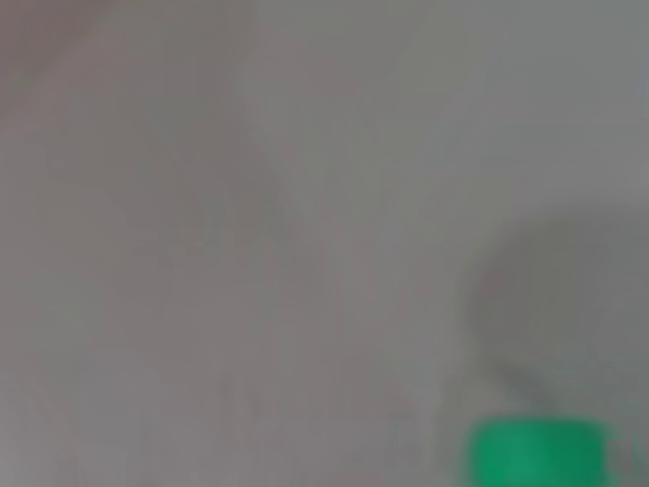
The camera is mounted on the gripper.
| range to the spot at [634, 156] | 29.2 cm |
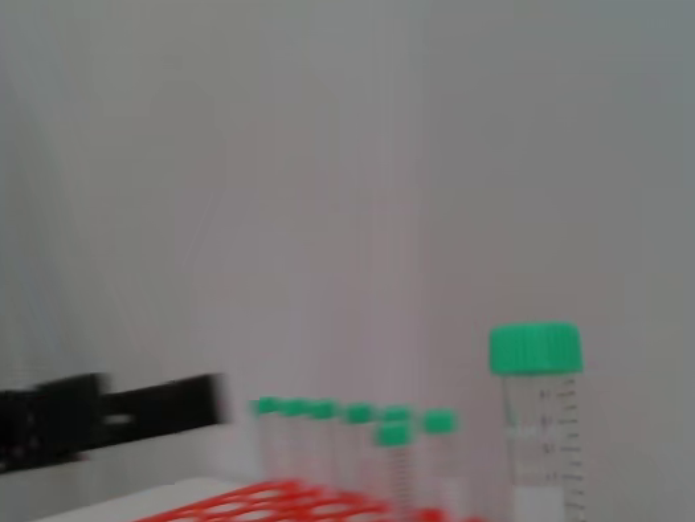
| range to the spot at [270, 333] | 72.5 cm |
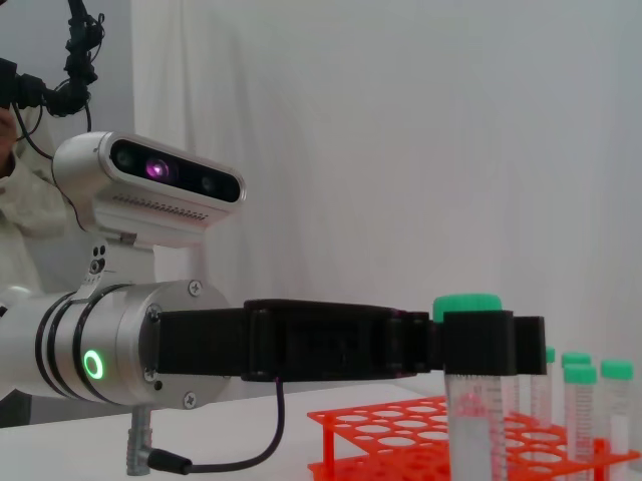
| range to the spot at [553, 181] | 63.4 cm |
